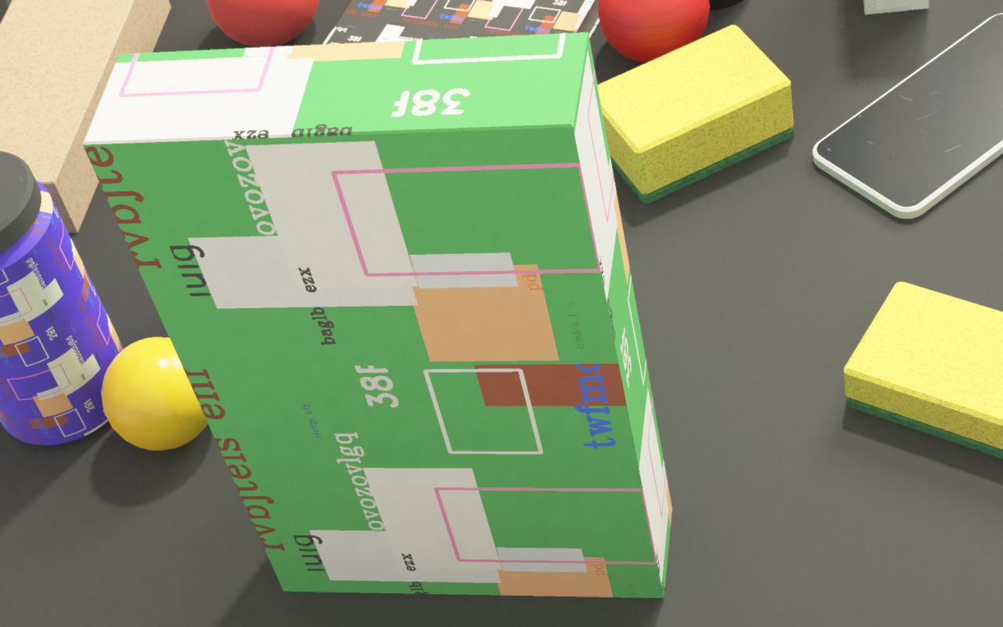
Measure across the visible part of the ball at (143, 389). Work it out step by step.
True size ≈ 5.4 cm
Edge pixels: (125, 349), (170, 448)
Size in pixels = √((170 − 125)² + (448 − 349)²) = 109 px
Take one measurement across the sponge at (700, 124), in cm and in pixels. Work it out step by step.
True size ≈ 7.1 cm
Edge pixels: (668, 53), (721, 168)
Size in pixels = √((721 − 668)² + (168 − 53)²) = 127 px
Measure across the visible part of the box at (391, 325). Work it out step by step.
True size ≈ 18.8 cm
Edge pixels: (169, 336), (637, 314)
Size in pixels = √((637 − 169)² + (336 − 314)²) = 469 px
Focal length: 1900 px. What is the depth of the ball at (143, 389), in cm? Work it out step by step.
Distance from the camera = focal length × true size / size in pixels = 1900 × 5.4 / 109 = 94.1 cm
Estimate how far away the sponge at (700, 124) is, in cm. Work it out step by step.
Distance from the camera = focal length × true size / size in pixels = 1900 × 7.1 / 127 = 106.2 cm
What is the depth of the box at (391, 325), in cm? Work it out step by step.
Distance from the camera = focal length × true size / size in pixels = 1900 × 18.8 / 469 = 76.2 cm
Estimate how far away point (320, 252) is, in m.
0.713
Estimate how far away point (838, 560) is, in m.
0.855
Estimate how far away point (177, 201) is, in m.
0.702
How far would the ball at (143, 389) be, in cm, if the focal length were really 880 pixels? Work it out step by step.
Distance from the camera = focal length × true size / size in pixels = 880 × 5.4 / 109 = 43.6 cm
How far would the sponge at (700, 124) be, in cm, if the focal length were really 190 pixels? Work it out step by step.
Distance from the camera = focal length × true size / size in pixels = 190 × 7.1 / 127 = 10.6 cm
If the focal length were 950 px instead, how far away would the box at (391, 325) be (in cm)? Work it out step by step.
Distance from the camera = focal length × true size / size in pixels = 950 × 18.8 / 469 = 38.1 cm
